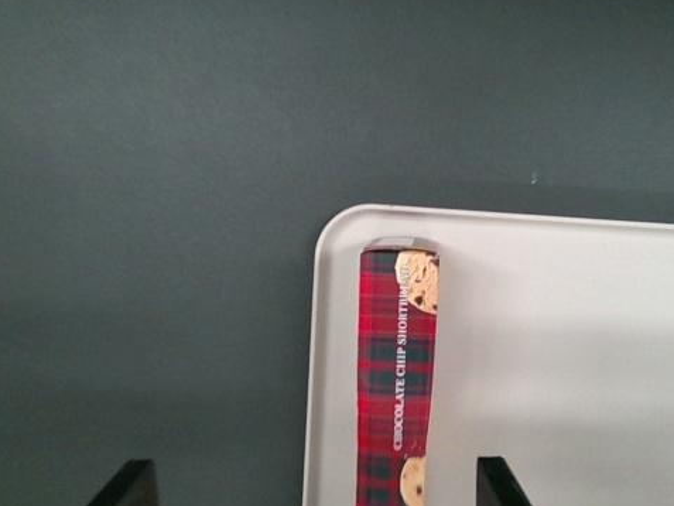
point (284,437) depth estimate	0.349 m
depth to point (317,332)	0.336 m
point (294,397) depth value	0.347 m
point (286,171) ↔ point (294,397) distance	0.142 m
viewer distance to point (492,184)	0.326 m
point (558,389) distance from viewpoint	0.328 m
point (317,332) to point (10,310) straight line	0.205 m
